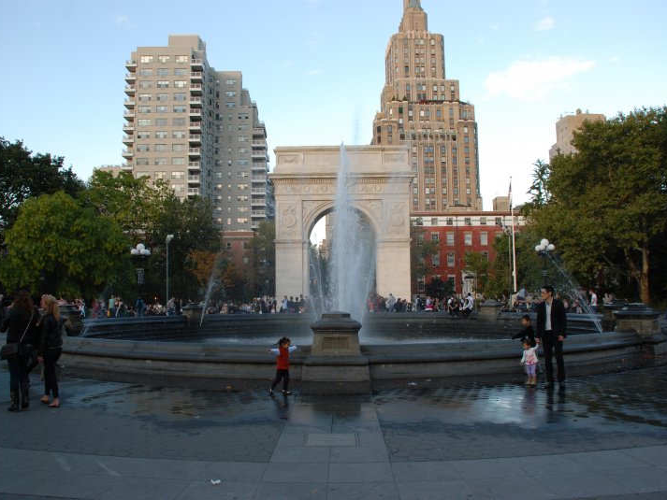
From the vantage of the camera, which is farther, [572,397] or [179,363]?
[179,363]

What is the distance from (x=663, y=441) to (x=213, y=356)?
656 centimetres

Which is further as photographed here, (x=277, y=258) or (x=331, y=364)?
(x=277, y=258)

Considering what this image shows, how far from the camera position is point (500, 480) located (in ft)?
14.9

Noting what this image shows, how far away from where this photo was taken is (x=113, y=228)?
37804mm

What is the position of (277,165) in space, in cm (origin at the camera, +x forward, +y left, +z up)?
(4221, 436, 653)

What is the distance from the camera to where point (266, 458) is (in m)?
5.21

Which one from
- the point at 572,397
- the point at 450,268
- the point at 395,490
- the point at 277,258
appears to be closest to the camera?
the point at 395,490

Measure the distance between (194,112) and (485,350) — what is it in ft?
252

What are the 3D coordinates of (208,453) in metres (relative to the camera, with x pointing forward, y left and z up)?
(5.37, 1.24, -2.01)

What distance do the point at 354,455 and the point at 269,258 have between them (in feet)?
222

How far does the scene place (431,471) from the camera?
4787 millimetres

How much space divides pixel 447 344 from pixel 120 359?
6.01 m

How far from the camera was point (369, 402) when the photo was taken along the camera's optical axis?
767 centimetres

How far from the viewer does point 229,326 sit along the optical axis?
72.0 ft

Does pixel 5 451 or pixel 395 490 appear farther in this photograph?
pixel 5 451

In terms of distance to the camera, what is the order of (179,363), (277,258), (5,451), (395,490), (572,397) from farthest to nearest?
(277,258), (179,363), (572,397), (5,451), (395,490)

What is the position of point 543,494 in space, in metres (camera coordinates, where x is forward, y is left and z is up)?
(4.25, -1.63, -1.91)

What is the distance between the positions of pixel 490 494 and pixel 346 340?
181 inches

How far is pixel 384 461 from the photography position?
5079mm

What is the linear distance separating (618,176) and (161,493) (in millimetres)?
37852

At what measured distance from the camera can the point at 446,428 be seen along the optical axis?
20.4 ft

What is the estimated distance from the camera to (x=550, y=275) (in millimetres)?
42607
